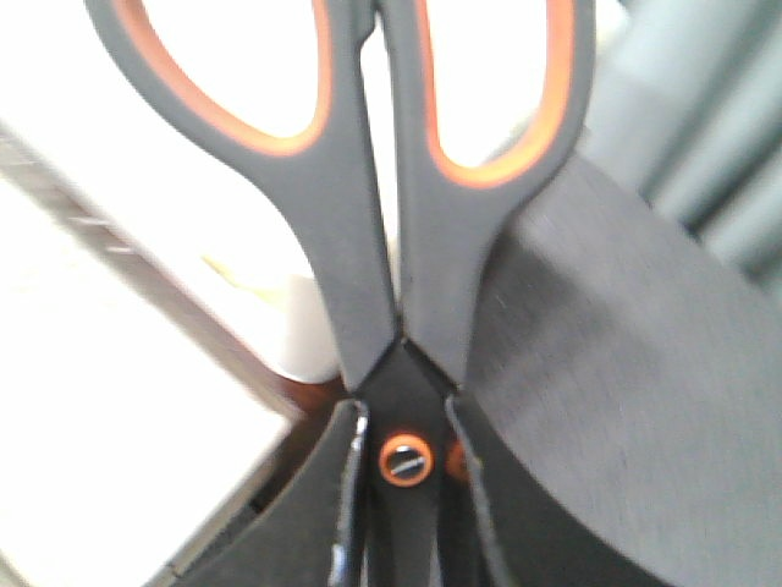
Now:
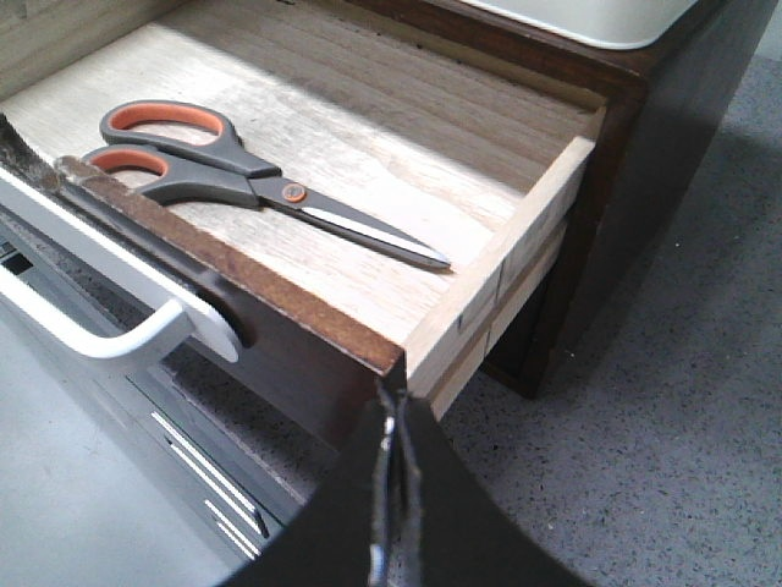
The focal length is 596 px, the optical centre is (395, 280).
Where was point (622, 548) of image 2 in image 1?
out of view
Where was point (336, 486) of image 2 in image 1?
on the gripper
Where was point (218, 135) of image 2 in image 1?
out of view
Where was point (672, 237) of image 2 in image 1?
hidden
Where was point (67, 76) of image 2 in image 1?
out of view
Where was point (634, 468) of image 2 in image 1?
out of view
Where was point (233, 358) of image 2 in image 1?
out of view
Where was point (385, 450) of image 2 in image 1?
on the gripper
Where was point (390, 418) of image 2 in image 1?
on the gripper
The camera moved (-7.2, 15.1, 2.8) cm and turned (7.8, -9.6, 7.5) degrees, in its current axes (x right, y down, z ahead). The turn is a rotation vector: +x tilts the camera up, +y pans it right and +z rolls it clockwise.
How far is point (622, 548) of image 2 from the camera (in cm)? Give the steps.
In image 1: out of view, so can't triangulate
Depth by eye ≈ 29.2 cm
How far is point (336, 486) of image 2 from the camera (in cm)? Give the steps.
In image 1: it moves with the camera, so can't triangulate
Depth by eye ≈ 8.3 cm
